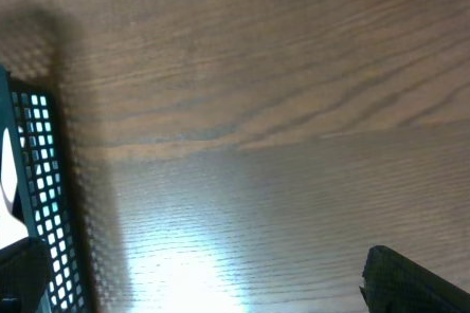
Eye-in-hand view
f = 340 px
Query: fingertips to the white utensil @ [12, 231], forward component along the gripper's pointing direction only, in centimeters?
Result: 19.7 centimeters
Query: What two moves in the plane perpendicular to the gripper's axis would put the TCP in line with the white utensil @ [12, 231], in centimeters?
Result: left by 19.0 centimeters, down by 14.7 centimeters
